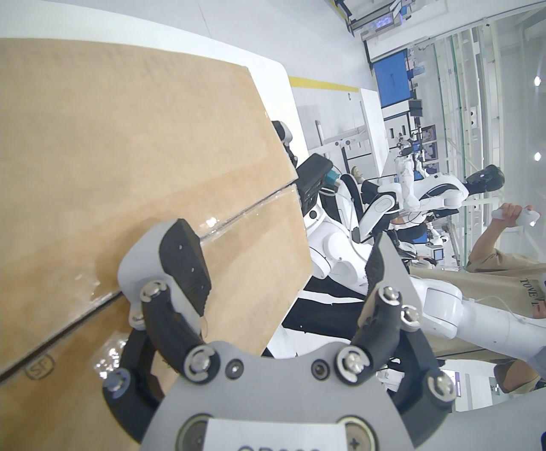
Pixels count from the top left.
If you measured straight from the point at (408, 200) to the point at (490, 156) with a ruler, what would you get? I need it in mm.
My estimate is 5732 mm.
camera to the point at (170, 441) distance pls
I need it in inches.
1.7 in, roughly.
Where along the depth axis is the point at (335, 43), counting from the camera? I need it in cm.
Looks like 321.4 cm.
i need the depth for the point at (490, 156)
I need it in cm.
The camera is 480.4 cm from the point at (490, 156).
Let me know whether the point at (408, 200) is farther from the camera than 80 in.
No.
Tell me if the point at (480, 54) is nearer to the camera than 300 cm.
No.
